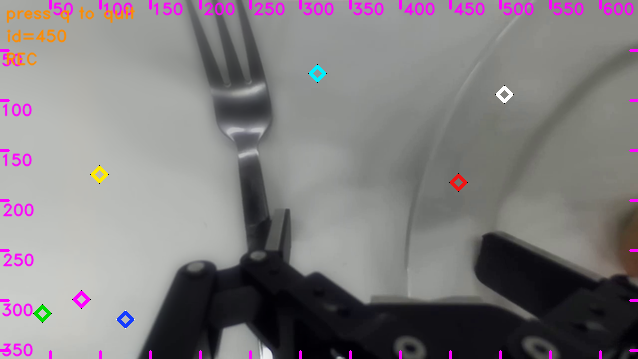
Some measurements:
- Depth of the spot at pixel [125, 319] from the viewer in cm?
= 17.1
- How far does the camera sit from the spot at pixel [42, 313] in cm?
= 17.2
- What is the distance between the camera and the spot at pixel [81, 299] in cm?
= 17.0
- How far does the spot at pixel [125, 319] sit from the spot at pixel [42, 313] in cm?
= 4.3
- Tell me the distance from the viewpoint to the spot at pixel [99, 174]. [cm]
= 16.0
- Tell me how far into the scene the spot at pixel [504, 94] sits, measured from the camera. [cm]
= 14.5
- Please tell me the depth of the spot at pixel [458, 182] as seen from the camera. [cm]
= 15.4
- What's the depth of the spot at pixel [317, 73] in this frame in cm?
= 15.0
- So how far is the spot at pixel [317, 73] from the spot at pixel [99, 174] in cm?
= 11.1
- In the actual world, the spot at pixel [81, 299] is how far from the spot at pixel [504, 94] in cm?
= 22.0
